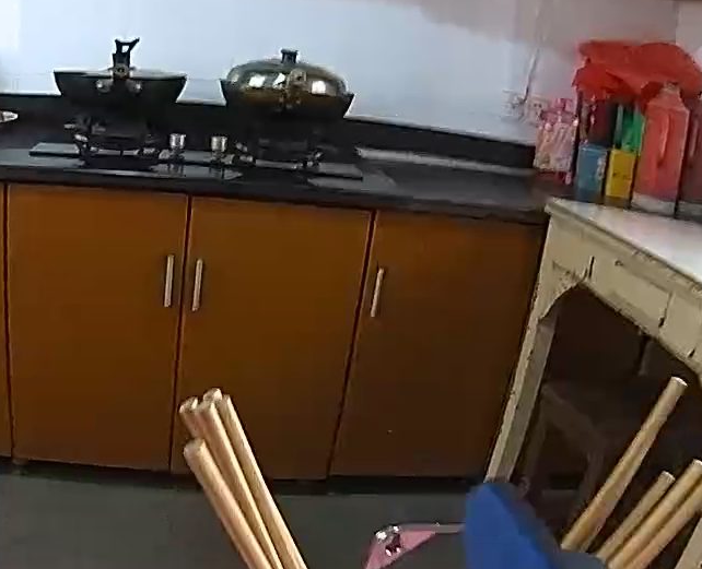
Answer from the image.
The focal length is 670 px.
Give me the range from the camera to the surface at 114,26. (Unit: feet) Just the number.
5.4
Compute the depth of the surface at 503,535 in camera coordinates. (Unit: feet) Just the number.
0.4
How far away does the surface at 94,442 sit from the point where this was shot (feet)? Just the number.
4.7
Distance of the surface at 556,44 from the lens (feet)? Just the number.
6.4
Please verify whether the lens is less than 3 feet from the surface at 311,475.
No
